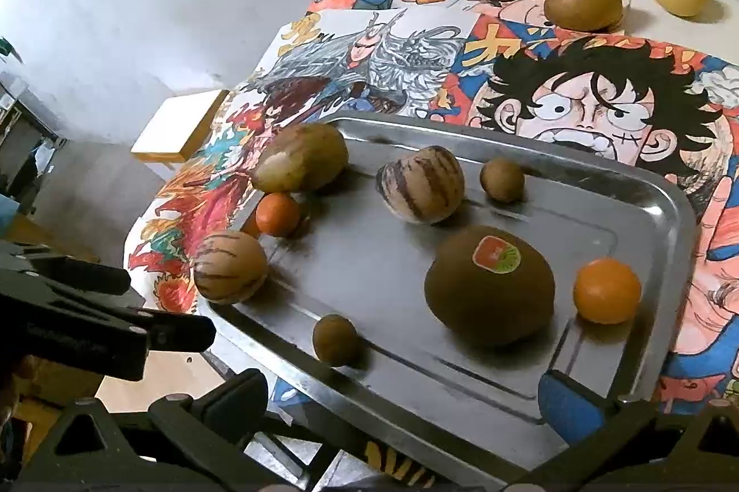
Operator: If a line-scan sensor read this frame column by column starting from the right edge, which would it capture first, the brown mango-like fruit near [303, 157] or the brown kiwi?
Robot: The brown kiwi
Operator: For someone opposite the camera, to bring the brown kiwi closer to the brown mango-like fruit near [303, 157], should I say move it to your left or right?
Robot: Right
Operator: Would lifting the steel tray near [673, 207] straight up in the picture leave it on the right side of the image?
Robot: Yes
Operator: Would a person facing the camera need to reach to their right to get the steel tray near [673, 207]?
Robot: No
Operator: If you spun the picture half a turn, which of the brown kiwi or the brown mango-like fruit near [303, 157] would sit higher in the frame?
Robot: The brown mango-like fruit
